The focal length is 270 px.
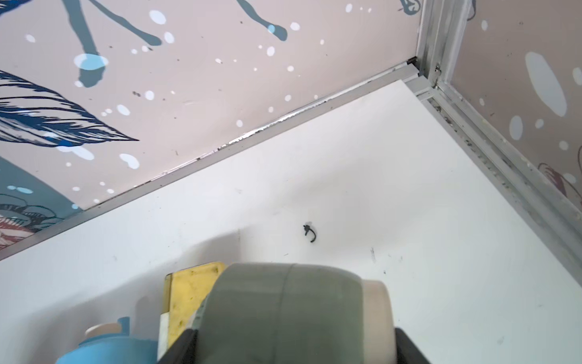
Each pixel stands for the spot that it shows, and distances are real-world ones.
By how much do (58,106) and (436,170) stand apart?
1.422 ft

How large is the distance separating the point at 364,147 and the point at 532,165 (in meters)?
0.192

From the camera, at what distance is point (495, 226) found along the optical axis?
0.814 feet

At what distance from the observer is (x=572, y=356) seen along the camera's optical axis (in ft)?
0.633

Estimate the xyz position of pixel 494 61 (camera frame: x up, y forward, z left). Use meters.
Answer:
(0.130, 0.313, -0.237)

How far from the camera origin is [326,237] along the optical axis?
283mm

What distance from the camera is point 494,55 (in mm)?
310

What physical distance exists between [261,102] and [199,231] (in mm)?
186

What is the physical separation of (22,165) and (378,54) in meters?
0.495

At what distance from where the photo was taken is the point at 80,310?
12.23 inches

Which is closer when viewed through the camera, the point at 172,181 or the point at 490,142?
the point at 490,142

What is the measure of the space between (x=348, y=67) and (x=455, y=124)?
159 mm

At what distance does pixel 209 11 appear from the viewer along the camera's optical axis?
28.8cm

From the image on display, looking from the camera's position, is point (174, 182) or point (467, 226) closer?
point (467, 226)

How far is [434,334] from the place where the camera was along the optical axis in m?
0.219

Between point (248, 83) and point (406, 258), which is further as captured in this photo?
point (248, 83)

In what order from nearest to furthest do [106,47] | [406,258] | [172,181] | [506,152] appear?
[406,258]
[106,47]
[506,152]
[172,181]

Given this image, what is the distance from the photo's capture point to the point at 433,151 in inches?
11.90

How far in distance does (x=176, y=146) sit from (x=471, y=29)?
0.412 m

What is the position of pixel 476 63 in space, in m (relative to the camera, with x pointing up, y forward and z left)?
(0.139, 0.340, -0.234)

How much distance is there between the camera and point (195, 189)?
14.20 inches

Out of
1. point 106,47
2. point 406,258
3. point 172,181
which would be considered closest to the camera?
point 406,258

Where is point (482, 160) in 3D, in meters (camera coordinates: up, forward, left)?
(0.023, 0.304, -0.218)
